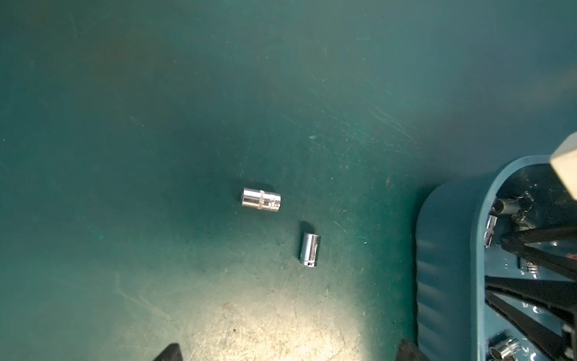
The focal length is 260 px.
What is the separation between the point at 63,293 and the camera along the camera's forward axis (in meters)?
0.14

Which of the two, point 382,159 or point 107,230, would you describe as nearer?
point 107,230

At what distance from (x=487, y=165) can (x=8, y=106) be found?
339mm

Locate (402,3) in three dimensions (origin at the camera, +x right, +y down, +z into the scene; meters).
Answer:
(0.091, -0.130, 0.207)

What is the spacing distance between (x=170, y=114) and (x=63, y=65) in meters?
0.06

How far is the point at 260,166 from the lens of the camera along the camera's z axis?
0.17 meters

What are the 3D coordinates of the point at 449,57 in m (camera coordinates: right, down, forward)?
(0.136, -0.097, 0.218)

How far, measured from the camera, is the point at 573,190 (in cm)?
11.7

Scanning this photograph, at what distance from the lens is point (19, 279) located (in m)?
0.14

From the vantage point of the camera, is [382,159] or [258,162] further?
[382,159]

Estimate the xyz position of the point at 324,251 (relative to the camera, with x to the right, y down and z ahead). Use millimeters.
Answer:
(26, 49, 183)

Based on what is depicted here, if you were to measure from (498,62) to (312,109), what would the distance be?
0.19m

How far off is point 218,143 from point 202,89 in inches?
1.30

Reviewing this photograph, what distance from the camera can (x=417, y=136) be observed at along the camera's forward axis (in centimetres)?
20.8

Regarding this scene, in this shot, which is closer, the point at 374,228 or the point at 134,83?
the point at 134,83

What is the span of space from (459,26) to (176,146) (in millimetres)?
247

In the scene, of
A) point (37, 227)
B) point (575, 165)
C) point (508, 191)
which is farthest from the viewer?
point (508, 191)

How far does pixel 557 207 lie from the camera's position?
21.7 cm

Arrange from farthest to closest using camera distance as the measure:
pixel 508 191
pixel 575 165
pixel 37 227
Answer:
pixel 508 191 → pixel 37 227 → pixel 575 165

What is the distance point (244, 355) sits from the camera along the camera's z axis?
0.17m

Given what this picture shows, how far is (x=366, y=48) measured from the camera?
0.20 m

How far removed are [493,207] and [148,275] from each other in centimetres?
27.1

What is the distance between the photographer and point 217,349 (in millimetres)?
161
